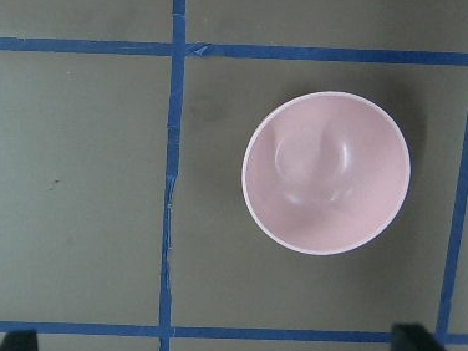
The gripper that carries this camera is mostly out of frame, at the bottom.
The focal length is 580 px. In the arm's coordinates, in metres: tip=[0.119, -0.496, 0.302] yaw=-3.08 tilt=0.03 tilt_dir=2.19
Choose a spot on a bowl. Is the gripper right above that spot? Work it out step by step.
Bowl: at (327, 167)
Spot straight below the gripper: (181, 157)
Error right in the image ≈ 0.118 m
Error up in the image ≈ -0.011 m
Image right, in the arm's axes = (cos(yaw), sin(yaw)) = (cos(-3.08), sin(-3.08)) = (-0.998, -0.062)
Image up, in the arm's axes = (-sin(yaw), cos(yaw)) = (0.062, -0.998)
Move = error right × image right + error up × image up = 0.118 × (-0.998, -0.062) + (-0.011) × (0.062, -0.998) = (-0.118, 0.004) m
Goal = tip + move = (0.119, -0.496) + (-0.118, 0.004) = (0.001, -0.492) m
Distance to move = √((-0.118)² + 0.004²) = 0.118 m
Lined up (within 0.02 m)? 0.118 ≥ 0.02, so no
